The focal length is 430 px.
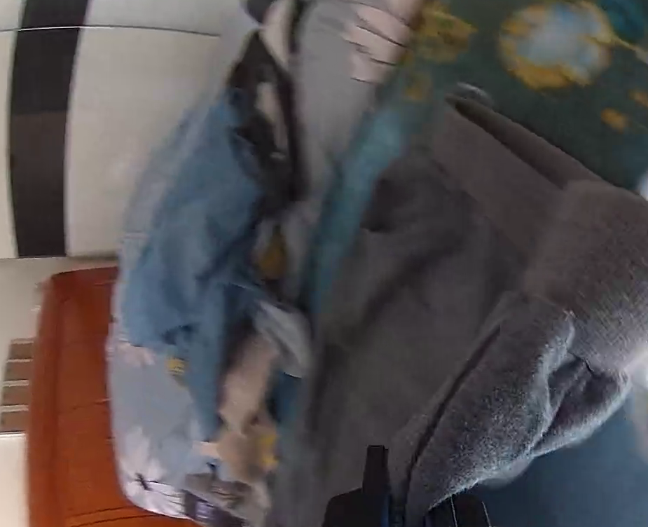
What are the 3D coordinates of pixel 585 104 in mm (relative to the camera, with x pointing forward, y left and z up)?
(194, -135, 95)

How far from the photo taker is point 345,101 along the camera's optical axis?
39.4 cm

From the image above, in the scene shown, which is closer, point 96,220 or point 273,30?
point 273,30

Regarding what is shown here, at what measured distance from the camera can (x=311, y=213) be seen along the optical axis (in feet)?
1.498

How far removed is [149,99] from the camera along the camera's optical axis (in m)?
1.478

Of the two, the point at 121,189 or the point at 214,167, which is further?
the point at 121,189

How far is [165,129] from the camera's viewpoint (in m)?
1.580

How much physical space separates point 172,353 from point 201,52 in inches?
48.80

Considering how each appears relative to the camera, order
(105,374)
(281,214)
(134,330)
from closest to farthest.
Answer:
(281,214) < (134,330) < (105,374)

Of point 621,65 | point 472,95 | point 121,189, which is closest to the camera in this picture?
point 621,65

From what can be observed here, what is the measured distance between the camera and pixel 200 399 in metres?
0.565

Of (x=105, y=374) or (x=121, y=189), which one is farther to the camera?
(x=121, y=189)

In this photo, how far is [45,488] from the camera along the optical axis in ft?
3.091

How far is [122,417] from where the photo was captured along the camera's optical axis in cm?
94.6

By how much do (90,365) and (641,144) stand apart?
4.796 feet

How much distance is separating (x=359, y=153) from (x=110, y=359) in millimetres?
985

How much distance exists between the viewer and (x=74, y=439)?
1.061 metres

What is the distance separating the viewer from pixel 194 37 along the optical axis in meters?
1.370

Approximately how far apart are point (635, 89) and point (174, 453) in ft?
3.080

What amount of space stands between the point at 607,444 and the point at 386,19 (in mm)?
357

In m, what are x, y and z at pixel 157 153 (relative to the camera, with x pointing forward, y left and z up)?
(1.385, 0.574, 0.393)

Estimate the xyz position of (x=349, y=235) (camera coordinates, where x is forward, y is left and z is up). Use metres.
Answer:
(0.424, -0.025, 0.028)

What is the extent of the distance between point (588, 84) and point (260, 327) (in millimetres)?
433
